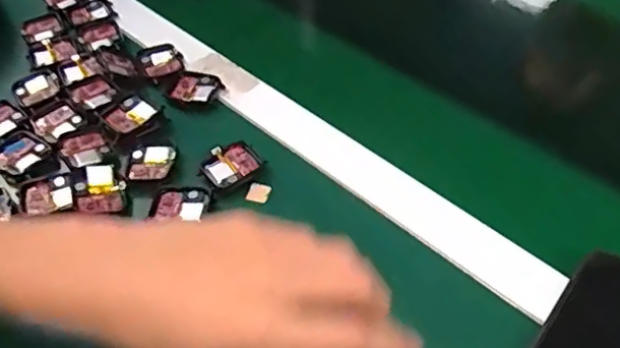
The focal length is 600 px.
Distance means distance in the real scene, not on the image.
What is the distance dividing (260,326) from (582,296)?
7.99 inches

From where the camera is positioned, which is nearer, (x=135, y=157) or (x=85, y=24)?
(x=135, y=157)

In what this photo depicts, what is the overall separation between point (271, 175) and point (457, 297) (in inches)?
6.44

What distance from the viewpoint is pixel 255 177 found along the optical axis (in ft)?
1.489

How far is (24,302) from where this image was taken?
0.305 m

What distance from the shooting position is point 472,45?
1.914 meters

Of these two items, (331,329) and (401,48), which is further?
(401,48)

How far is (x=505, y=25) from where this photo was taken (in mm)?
1864

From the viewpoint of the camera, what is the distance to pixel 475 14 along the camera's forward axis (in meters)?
1.851

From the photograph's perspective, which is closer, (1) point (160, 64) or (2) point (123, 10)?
(1) point (160, 64)

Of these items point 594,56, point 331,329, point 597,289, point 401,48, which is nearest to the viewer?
point 331,329

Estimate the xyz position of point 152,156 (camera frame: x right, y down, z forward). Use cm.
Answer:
(-12.4, -1.4, 47.5)

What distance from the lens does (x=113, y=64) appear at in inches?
20.96

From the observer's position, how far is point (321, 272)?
0.993 feet

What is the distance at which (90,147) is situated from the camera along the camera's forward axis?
48.6 centimetres

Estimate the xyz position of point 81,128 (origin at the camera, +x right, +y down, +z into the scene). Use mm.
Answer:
(-187, -37, 495)

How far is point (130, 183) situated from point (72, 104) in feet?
0.349

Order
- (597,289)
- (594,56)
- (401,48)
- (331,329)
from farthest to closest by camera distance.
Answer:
(401,48) → (594,56) → (597,289) → (331,329)

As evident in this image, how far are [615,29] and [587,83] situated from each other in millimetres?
125

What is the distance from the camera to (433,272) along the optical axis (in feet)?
1.365

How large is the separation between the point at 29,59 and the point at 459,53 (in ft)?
5.161

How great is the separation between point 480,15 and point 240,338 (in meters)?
1.756

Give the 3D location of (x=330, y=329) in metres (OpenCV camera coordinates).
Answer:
(0.010, 0.077, 0.298)
